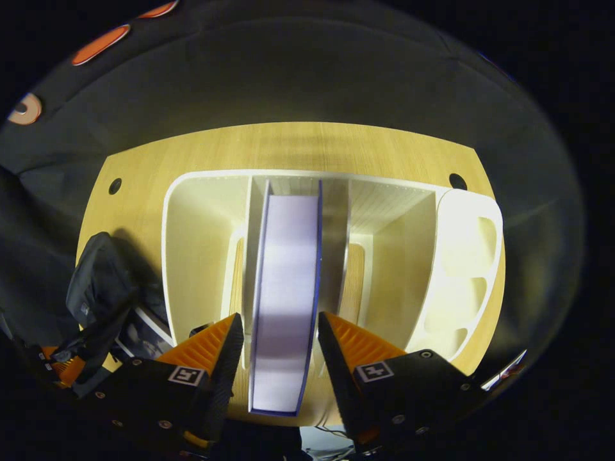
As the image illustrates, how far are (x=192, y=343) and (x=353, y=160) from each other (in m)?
0.384

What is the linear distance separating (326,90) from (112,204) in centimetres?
56.1

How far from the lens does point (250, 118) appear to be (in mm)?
338

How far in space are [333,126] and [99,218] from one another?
2.112 feet

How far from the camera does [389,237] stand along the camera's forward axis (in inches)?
10.37

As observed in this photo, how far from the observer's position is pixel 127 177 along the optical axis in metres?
0.357

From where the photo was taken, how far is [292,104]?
292mm

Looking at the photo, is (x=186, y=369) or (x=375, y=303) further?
(x=375, y=303)

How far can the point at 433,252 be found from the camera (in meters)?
0.159

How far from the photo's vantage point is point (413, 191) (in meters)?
0.168

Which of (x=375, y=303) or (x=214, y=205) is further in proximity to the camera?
(x=375, y=303)

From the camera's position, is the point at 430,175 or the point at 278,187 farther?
the point at 430,175

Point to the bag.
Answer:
(95, 282)

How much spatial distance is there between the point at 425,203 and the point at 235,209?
21.4 centimetres

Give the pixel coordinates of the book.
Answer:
[284,269]

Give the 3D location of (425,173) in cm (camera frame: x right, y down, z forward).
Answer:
(24.8, -13.3, 35.9)

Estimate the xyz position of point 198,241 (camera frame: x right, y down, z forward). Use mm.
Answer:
(-134, 15, 226)

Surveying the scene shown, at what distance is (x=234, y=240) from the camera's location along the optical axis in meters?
0.315

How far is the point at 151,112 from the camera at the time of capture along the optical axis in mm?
239
